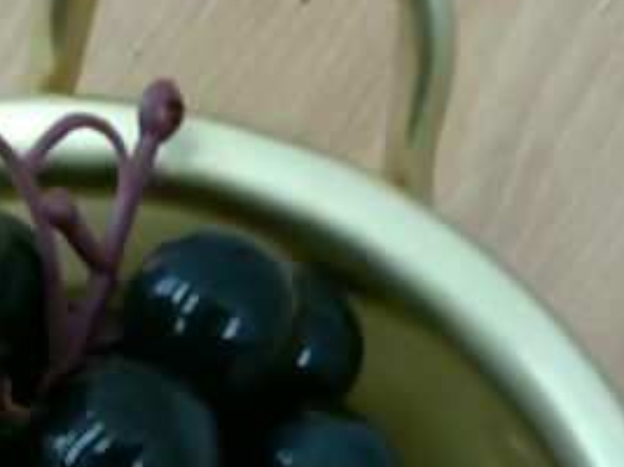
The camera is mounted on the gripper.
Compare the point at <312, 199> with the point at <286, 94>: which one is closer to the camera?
The point at <312, 199>.
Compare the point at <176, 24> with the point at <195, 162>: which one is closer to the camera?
The point at <195, 162>.
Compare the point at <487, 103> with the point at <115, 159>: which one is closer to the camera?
The point at <115, 159>.
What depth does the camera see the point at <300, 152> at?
11.7 cm.
